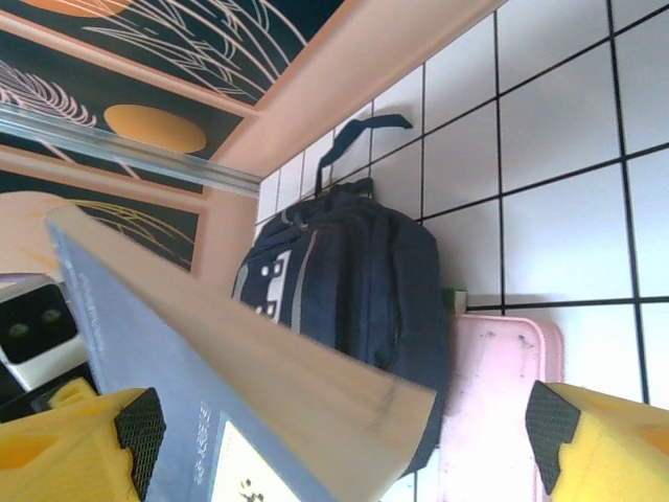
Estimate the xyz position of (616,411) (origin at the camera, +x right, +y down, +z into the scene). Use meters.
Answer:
(0.051, 0.028, 0.074)

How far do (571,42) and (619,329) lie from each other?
23.5 centimetres

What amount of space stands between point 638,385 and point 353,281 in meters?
0.23

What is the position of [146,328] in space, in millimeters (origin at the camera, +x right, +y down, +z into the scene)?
(-58, 23, 127)

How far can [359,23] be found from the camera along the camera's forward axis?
479 mm

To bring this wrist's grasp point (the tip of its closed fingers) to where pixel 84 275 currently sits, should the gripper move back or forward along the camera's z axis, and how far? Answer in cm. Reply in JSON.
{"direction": "forward", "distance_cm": 4.3}

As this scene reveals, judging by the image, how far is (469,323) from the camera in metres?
0.34

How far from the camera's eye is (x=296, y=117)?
682 mm

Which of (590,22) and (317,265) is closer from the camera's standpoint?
(590,22)

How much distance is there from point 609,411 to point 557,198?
0.955 feet

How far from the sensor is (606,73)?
308mm

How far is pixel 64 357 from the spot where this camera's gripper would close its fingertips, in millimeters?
243

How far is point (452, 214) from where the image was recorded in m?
0.42

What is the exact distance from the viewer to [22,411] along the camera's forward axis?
9.42 inches

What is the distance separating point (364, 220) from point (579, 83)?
21.8cm

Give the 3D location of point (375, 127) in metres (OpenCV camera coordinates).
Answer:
(0.056, -0.172, 0.553)

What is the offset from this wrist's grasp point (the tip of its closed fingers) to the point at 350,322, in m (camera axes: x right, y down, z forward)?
(0.014, 0.030, 0.304)

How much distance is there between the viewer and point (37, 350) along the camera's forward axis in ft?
0.82

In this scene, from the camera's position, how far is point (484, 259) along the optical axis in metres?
0.38

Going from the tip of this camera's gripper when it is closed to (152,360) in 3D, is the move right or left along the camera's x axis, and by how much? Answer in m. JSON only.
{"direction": "left", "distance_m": 0.061}

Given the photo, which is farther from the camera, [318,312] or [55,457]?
[318,312]

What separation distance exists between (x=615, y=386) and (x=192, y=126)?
2.369 ft

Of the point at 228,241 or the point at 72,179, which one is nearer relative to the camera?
the point at 72,179

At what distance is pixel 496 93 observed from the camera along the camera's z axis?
1.298 ft

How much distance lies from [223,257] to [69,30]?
0.49 m

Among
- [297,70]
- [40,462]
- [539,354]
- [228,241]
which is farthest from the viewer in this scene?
[228,241]

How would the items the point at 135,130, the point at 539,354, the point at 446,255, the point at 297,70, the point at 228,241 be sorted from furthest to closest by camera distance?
the point at 228,241 → the point at 135,130 → the point at 297,70 → the point at 446,255 → the point at 539,354
